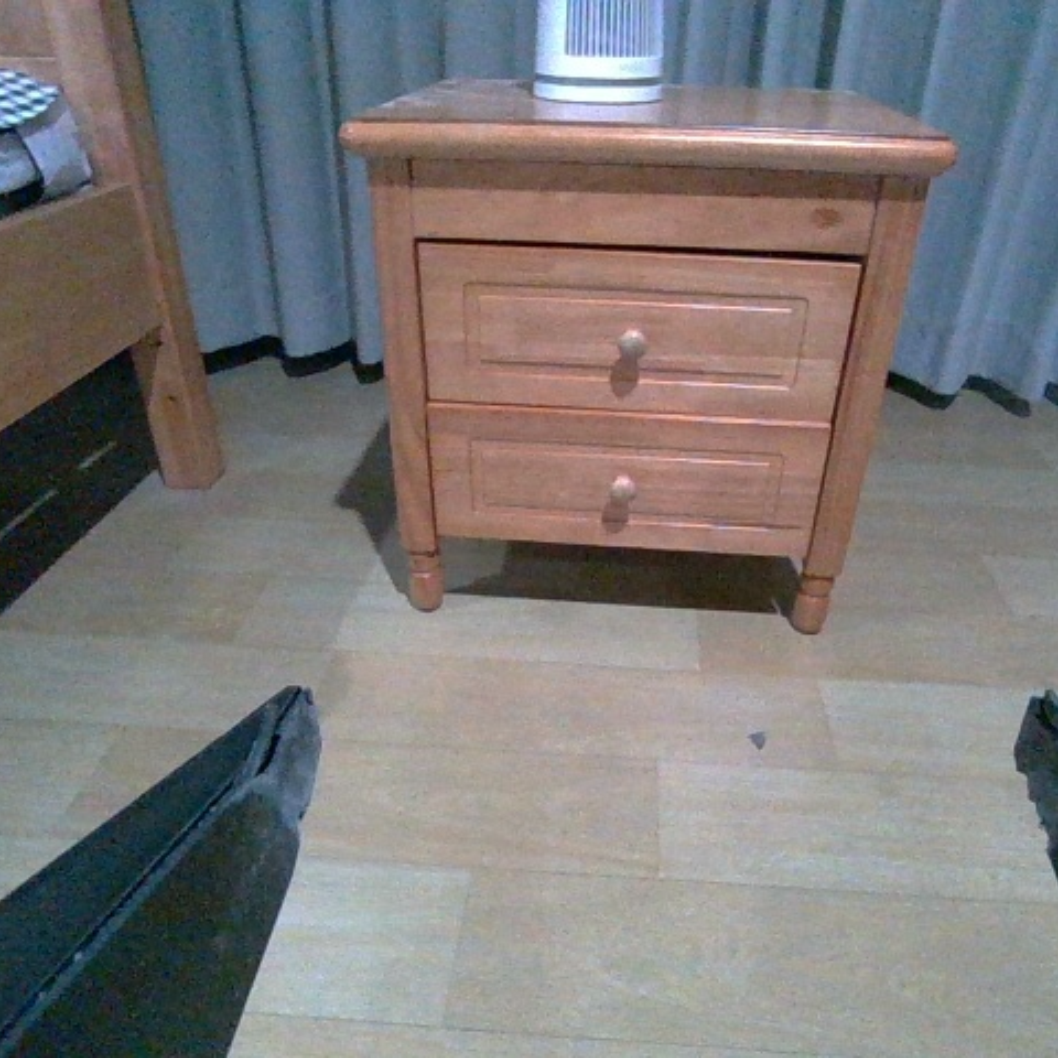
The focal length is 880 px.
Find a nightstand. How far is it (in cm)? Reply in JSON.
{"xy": [642, 298], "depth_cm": 74.7}
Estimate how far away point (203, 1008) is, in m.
0.079
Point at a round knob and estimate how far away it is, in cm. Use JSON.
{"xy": [633, 347], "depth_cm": 76.7}
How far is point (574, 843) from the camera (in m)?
0.701
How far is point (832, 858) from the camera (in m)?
0.691
